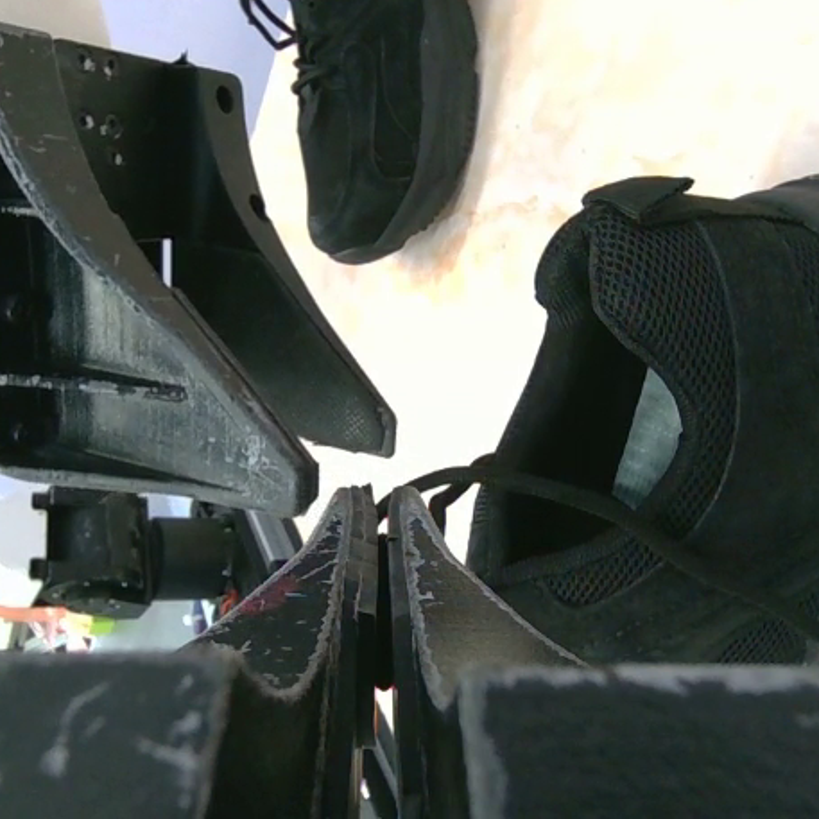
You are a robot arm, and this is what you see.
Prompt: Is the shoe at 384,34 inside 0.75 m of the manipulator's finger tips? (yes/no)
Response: Yes

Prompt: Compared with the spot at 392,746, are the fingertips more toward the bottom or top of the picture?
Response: Top

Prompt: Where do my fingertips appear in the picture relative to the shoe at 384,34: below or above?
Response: Below

